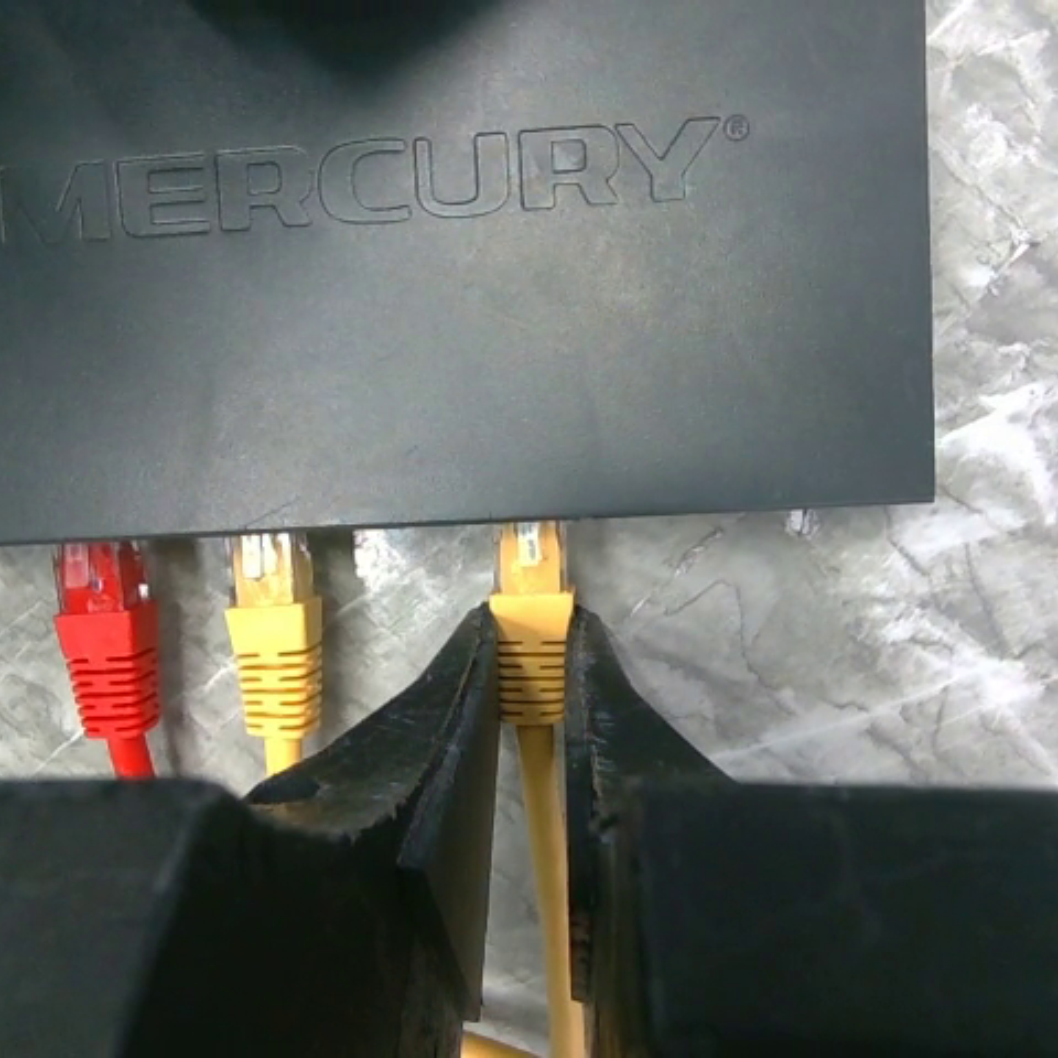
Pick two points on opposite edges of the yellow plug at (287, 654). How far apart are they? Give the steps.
True size ≈ 1.3 cm
Edges: (234, 654), (320, 654)
Size in the image = 320 - 234 = 86 px
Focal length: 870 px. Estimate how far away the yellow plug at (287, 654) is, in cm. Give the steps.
Distance = focal length · true size / size in the image = 870 · 1.3 / 86 = 13.2 cm
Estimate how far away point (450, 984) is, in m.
0.088
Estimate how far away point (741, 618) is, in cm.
15.0
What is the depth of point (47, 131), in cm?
12.2
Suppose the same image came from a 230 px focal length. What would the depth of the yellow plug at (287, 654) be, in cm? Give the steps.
Distance = focal length · true size / size in the image = 230 · 1.3 / 86 = 3.5 cm
